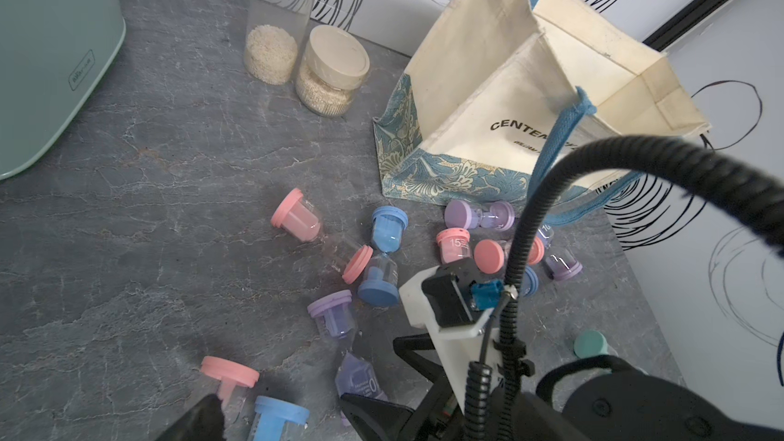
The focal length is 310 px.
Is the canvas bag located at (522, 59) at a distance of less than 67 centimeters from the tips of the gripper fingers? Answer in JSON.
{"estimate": true}
